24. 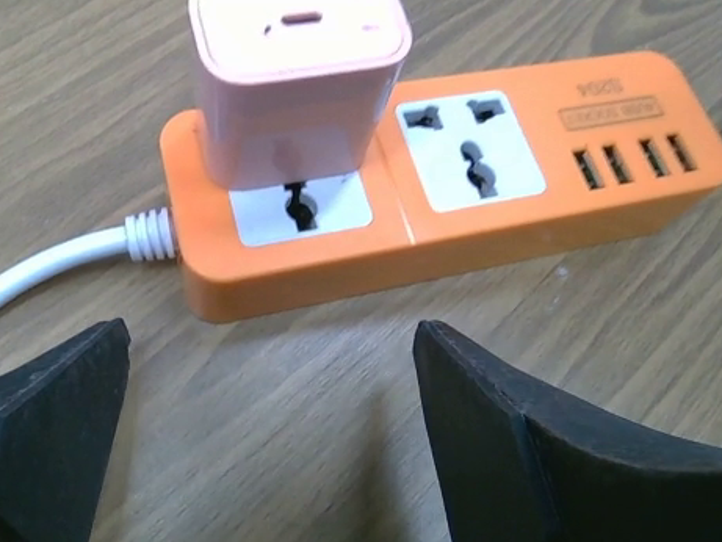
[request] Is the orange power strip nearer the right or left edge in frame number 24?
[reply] right
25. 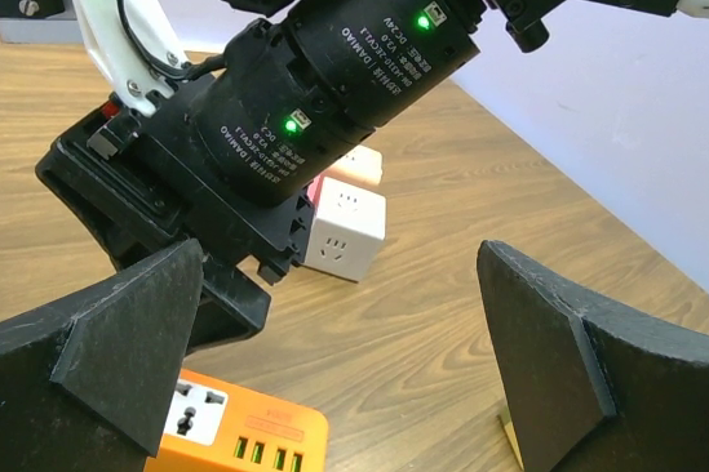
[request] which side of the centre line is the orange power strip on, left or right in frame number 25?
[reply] left
